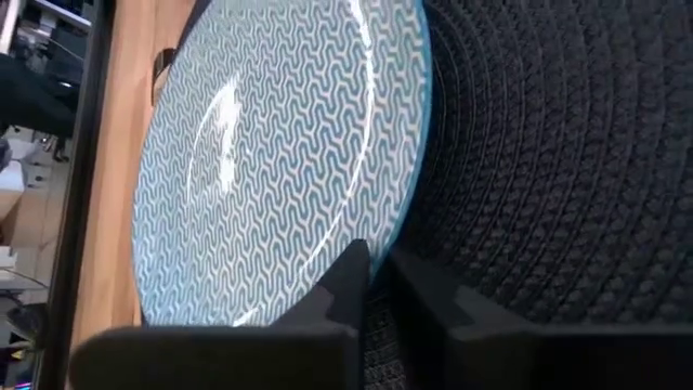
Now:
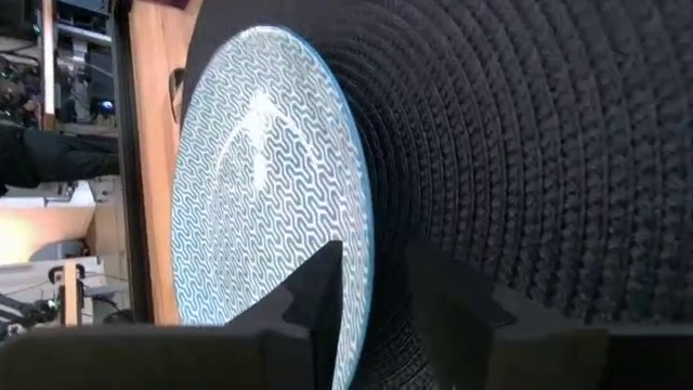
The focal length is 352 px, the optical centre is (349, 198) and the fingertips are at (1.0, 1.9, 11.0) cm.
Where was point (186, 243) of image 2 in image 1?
[149, 239]
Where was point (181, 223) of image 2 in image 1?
[142, 218]
